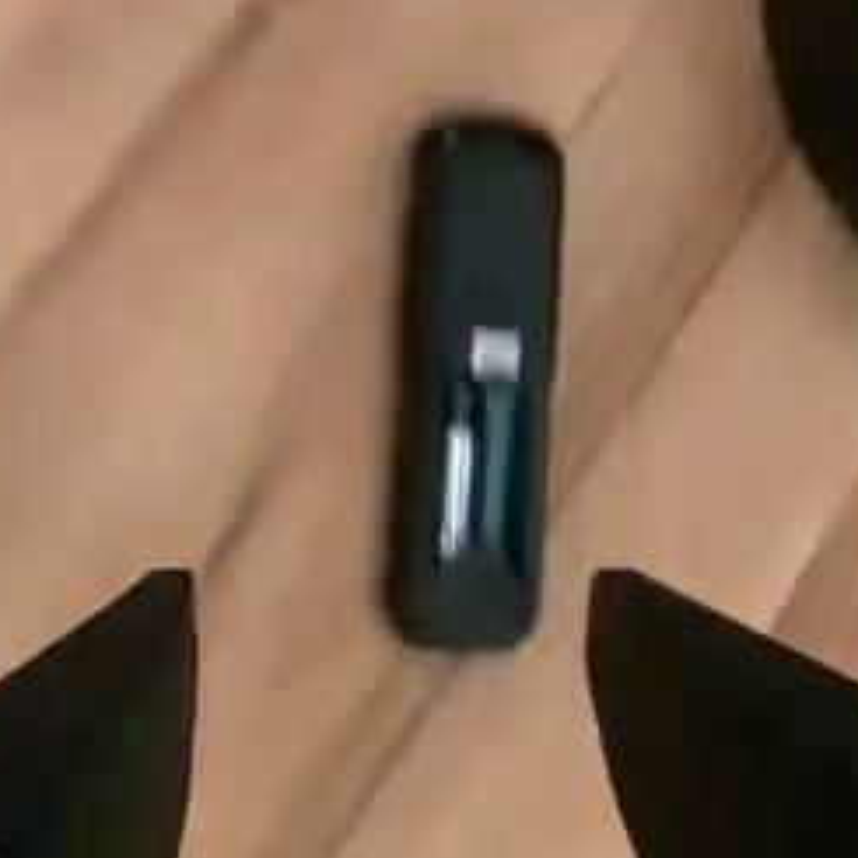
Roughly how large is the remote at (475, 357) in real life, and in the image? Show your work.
Real size ≈ 15.0 cm
Opposite edges: (459, 653), (488, 118)
Size in the image = √((488 − 459)² + (653 − 118)²) = 536 px
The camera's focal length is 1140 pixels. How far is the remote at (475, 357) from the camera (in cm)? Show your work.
Depth = focal length × real size ÷ size in the image = 1140 × 15.0 ÷ 536 = 31.9 cm
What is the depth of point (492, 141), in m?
0.319
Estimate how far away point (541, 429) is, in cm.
31.2
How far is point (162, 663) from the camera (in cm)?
8.4
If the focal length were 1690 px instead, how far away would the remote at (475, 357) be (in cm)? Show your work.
Depth = focal length × real size ÷ size in the image = 1690 × 15.0 ÷ 536 = 47.3 cm
